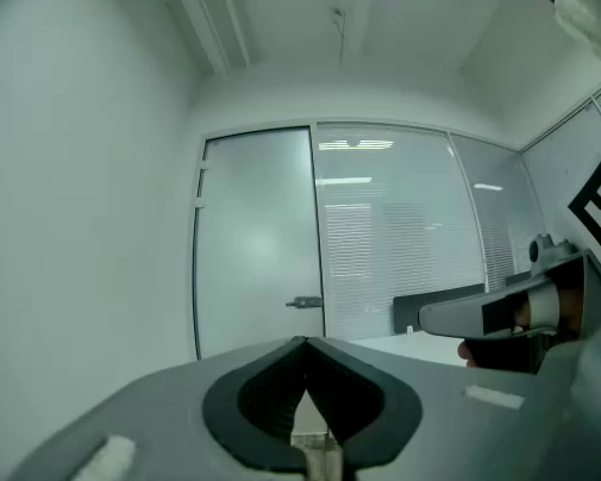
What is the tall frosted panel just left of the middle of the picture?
It is a frosted glass door.

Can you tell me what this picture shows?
A wide-angle view from a gripper with black jaws shows a white-walled room with a closed frosted door, glass panels with blinds, and a hand holding a grey device on the right.

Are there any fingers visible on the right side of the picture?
Yes, a few fingers.

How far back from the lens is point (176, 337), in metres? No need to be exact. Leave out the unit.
1.0

